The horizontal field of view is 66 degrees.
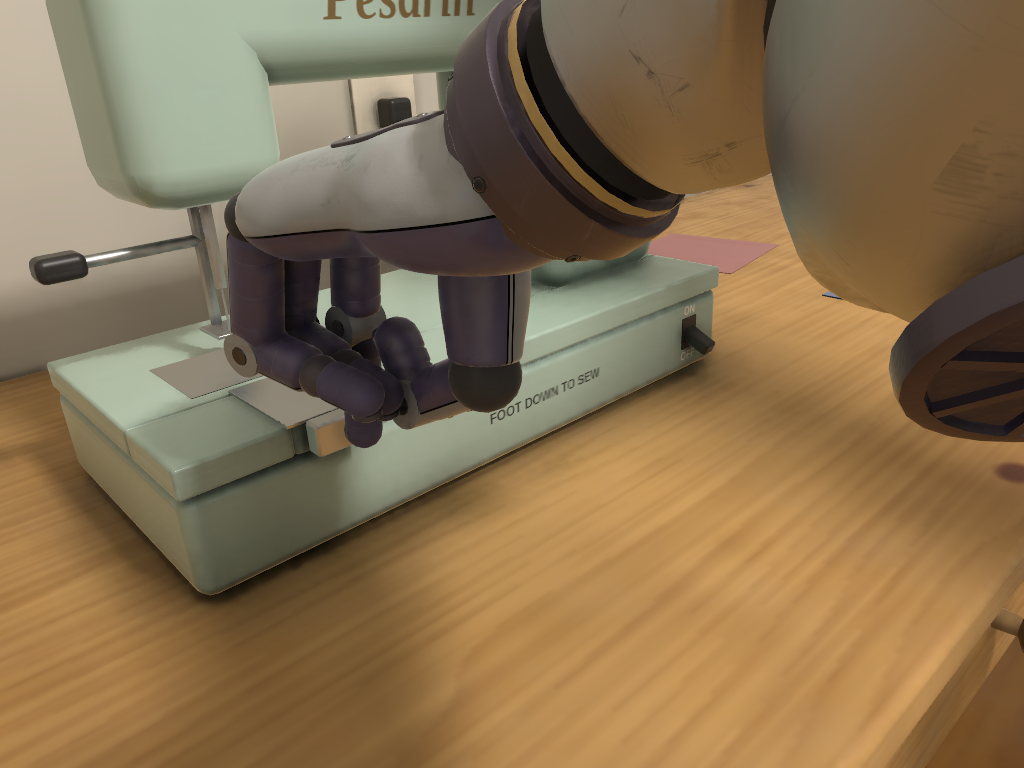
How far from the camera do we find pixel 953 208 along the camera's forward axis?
0.267 ft

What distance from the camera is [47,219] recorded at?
60.4cm

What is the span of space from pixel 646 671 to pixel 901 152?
0.829 feet

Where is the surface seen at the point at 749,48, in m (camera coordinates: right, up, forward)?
(0.039, 0.055, 0.131)

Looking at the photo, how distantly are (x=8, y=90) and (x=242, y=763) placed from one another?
52.5 centimetres

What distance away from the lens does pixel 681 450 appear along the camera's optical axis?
45.3cm

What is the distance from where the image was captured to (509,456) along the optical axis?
0.457 metres

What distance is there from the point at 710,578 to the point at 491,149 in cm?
23.9

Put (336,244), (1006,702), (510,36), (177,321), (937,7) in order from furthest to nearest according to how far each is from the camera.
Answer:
(1006,702)
(177,321)
(336,244)
(510,36)
(937,7)

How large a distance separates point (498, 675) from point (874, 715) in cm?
13.3

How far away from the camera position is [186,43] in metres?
0.335

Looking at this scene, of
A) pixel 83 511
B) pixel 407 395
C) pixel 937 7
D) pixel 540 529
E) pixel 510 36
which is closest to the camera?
pixel 937 7

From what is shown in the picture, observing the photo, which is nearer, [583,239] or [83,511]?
[583,239]

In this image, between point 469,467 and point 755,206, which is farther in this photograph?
point 755,206

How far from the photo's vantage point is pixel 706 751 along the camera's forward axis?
263mm

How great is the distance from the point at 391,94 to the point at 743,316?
1.307 ft

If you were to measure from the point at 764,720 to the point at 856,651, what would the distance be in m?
0.054

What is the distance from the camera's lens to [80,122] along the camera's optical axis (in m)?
0.367

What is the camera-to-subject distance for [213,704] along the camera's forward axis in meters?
0.293

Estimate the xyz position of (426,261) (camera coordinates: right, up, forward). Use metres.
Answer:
(-0.021, 0.030, 0.197)

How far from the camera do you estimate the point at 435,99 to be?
0.814 metres

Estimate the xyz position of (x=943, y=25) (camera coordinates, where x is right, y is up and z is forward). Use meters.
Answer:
(0.039, 0.033, 0.072)

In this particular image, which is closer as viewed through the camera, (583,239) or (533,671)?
(583,239)
